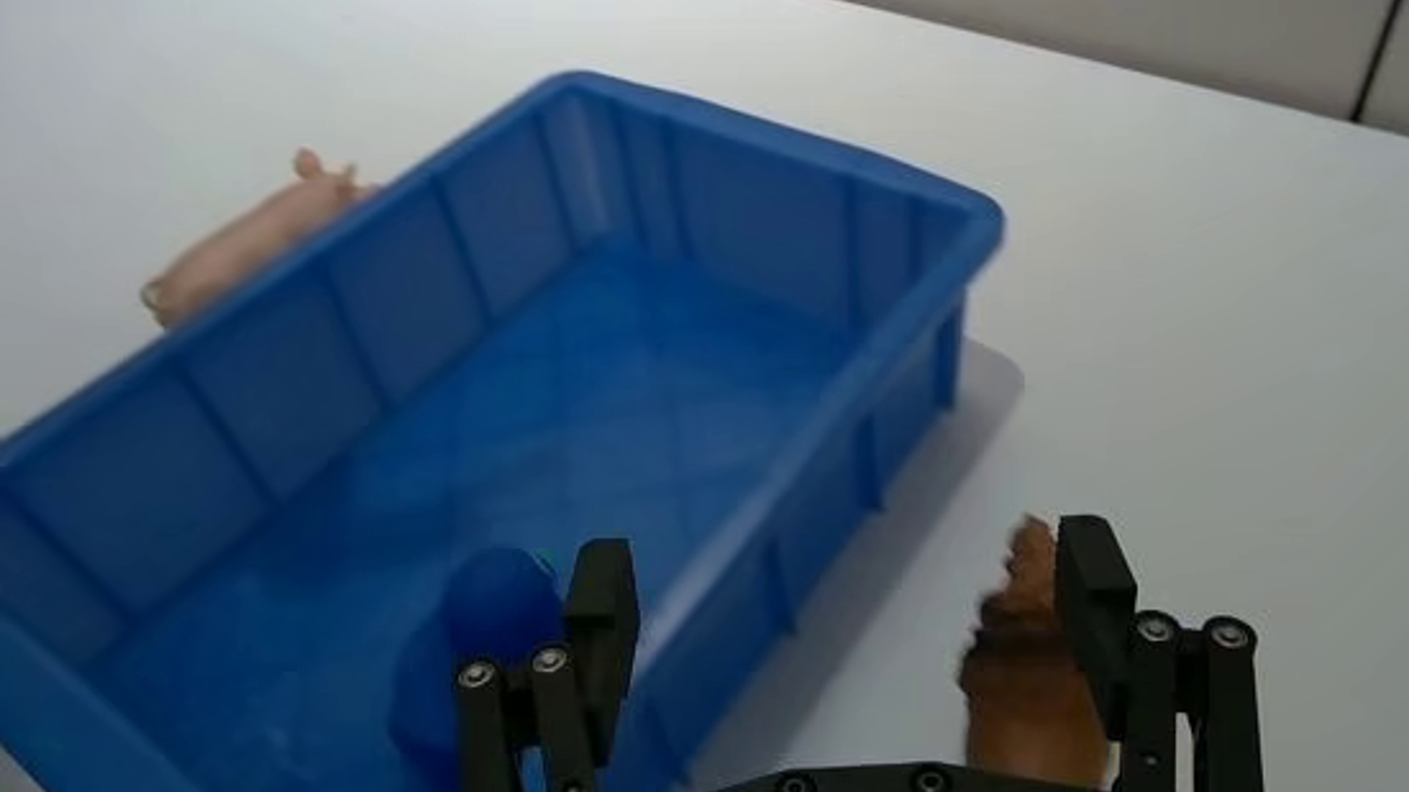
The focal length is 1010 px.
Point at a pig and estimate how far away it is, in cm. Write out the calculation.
Position in the image: (252, 239)
Endpoints: (143, 303), (336, 172)
Size in pixels = sqrt((336 - 143)^2 + (303 - 172)^2) = 233 px
True size ≈ 8.0 cm
Distance = focal length * true size / size in pixels = 1010 * 8.0 / 233 = 34.7 cm
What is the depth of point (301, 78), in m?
0.518
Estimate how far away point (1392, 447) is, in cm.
31.6
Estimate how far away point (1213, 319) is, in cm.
36.0
